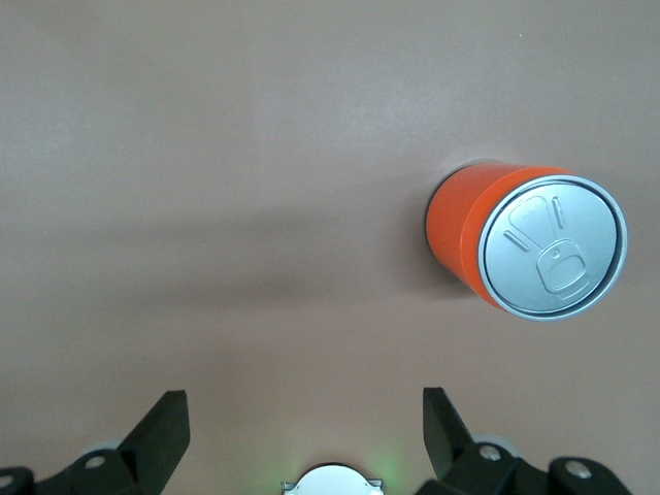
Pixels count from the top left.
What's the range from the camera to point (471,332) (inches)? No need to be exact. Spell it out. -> twenty-seven inches
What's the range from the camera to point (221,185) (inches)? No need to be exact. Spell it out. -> twenty-four inches
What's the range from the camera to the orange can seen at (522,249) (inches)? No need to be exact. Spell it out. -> seventeen inches
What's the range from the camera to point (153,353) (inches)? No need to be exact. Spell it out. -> twenty-seven inches
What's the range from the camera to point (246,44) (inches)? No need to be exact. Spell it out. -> twenty-two inches
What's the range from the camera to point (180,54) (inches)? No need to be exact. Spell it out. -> twenty-three inches
